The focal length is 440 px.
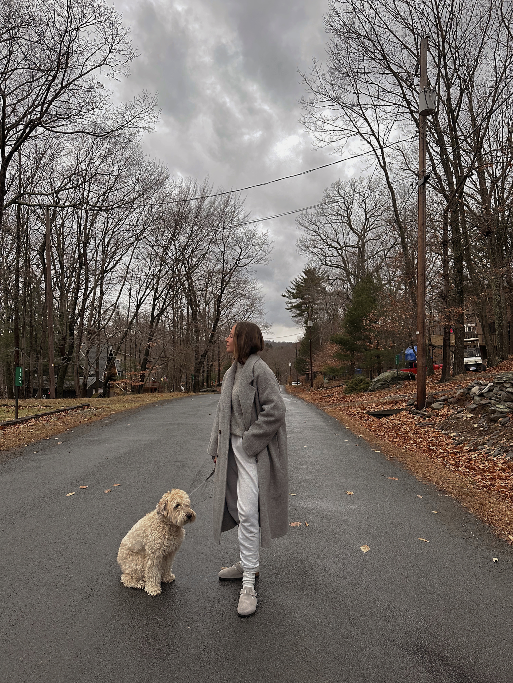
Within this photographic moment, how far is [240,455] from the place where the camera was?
3.27 meters

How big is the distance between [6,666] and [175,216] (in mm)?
30434

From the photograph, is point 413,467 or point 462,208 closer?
point 413,467

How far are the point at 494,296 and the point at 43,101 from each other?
2098 centimetres

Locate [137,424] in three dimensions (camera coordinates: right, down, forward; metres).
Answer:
(-3.22, 2.26, 11.97)

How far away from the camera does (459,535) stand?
446cm

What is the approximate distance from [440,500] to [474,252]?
22802 mm

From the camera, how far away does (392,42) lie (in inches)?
701

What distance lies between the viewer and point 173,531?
3.24 m

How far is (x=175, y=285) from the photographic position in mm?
33594

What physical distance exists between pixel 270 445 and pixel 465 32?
2004cm

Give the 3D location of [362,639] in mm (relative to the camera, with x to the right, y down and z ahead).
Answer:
(642, 1808, 2678)

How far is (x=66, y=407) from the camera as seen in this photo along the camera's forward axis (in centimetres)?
1523

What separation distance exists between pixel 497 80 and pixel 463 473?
16.8 metres

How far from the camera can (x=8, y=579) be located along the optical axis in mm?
3371

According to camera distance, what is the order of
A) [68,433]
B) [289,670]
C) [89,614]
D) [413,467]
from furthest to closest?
1. [68,433]
2. [413,467]
3. [89,614]
4. [289,670]

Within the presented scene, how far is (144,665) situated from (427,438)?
881 centimetres

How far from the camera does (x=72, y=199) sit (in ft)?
80.5

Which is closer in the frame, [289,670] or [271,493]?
[289,670]

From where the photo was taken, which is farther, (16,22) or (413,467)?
(16,22)

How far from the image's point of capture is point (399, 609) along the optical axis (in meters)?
3.02

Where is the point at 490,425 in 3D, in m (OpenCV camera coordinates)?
(4.80, 1.74, 9.09)

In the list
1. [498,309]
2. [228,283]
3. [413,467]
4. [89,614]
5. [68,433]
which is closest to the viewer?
[89,614]
